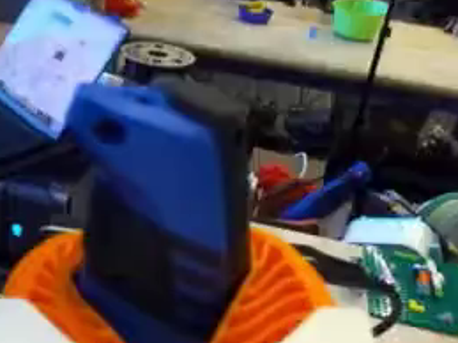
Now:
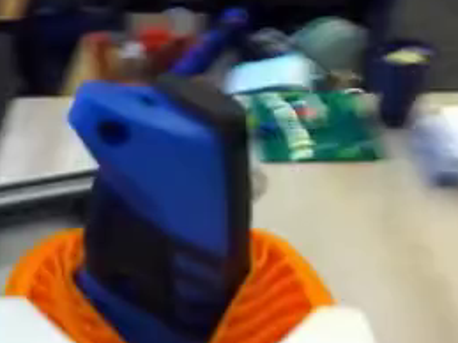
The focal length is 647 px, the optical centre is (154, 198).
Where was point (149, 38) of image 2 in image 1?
[270, 174]
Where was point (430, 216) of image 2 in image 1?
out of view
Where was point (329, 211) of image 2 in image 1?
out of view
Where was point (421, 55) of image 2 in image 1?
out of view
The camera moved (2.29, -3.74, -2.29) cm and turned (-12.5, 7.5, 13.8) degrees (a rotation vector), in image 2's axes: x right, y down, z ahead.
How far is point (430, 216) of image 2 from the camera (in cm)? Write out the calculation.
Match in image 1: out of view, so can't triangulate
Estimated depth ≈ 73.3 cm
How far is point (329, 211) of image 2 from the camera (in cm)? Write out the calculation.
Match in image 1: out of view, so can't triangulate
Estimated depth ≈ 74.1 cm
